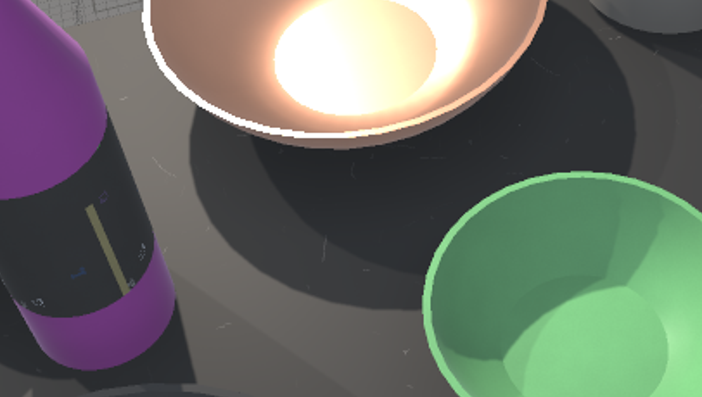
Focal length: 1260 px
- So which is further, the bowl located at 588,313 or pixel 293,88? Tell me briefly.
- Pixel 293,88 is further.
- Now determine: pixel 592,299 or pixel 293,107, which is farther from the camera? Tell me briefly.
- Looks like pixel 293,107.
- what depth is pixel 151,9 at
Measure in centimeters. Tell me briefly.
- Maybe 57.7 cm.
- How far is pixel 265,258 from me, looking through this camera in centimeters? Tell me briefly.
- About 54.8 cm from the camera.
